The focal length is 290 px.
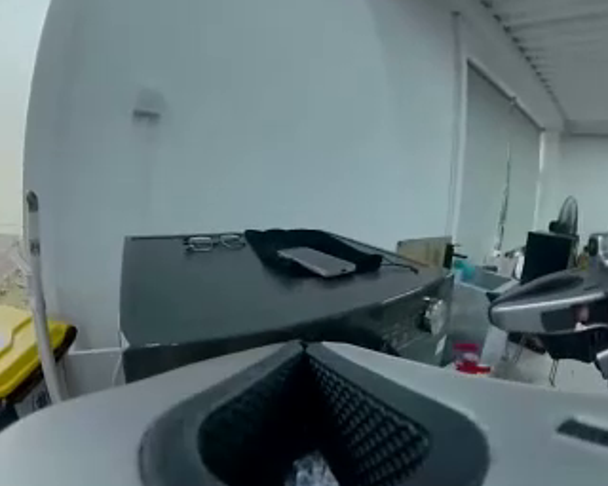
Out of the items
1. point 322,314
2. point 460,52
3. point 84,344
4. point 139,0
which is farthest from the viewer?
point 460,52

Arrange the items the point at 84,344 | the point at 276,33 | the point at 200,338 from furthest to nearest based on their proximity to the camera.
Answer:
the point at 276,33 > the point at 84,344 > the point at 200,338

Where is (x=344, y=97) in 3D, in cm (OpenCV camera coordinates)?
(19.2, -66.2, 120.3)

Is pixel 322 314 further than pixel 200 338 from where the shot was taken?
Yes

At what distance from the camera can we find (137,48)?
0.706 metres

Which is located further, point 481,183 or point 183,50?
point 481,183

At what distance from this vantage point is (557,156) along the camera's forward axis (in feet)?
12.687

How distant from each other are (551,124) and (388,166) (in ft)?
14.038

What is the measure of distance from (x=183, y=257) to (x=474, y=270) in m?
1.857

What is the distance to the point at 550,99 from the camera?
10.210 feet

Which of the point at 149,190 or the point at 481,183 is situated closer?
the point at 149,190

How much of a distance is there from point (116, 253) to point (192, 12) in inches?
34.15

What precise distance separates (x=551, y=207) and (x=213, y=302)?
566.5 centimetres

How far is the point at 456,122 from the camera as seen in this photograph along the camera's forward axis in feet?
5.844

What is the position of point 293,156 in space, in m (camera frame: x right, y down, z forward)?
(-0.042, -0.351, 1.127)

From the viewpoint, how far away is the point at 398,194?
5.112 feet

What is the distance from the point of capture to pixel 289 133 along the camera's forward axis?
1092mm

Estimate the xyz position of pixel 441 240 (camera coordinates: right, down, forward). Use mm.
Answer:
(949, -5, 1889)

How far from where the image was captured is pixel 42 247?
69.6 centimetres

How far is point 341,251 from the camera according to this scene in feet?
2.138

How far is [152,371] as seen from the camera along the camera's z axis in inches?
10.21

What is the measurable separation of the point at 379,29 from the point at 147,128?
4.088ft

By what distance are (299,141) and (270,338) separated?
96.2 cm
